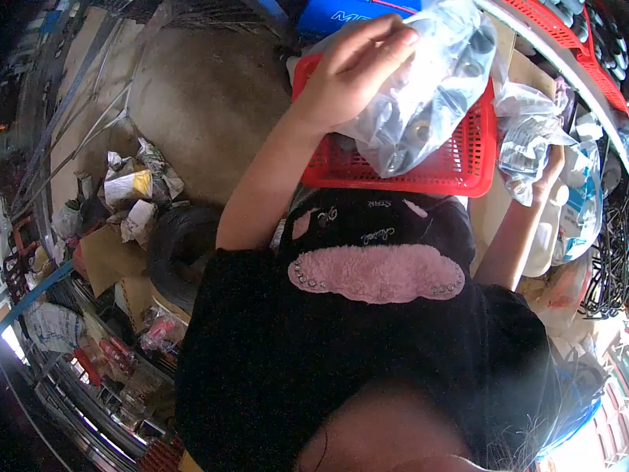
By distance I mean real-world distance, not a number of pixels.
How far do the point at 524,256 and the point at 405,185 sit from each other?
0.744ft

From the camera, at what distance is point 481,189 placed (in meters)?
0.258

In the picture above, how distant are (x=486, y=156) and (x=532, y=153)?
6.6 centimetres

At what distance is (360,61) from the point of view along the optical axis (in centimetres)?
13.7

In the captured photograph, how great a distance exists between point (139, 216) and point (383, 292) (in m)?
1.078

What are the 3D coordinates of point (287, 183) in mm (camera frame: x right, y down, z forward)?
(-31, -59, 267)

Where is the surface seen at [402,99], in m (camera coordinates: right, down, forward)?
(0.066, -0.106, 0.157)

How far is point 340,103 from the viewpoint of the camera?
6.18 inches

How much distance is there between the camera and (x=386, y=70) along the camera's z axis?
133 mm

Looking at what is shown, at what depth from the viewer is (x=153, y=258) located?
899mm

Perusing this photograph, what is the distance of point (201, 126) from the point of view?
0.977 meters

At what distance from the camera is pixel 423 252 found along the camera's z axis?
229mm

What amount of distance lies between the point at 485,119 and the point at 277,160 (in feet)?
0.873

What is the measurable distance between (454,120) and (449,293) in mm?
158

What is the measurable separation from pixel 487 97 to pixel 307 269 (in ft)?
1.002

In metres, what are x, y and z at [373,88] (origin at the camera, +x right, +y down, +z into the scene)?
(0.040, -0.106, 0.145)

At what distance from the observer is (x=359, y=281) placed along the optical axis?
208 mm

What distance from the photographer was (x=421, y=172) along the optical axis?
33.1cm
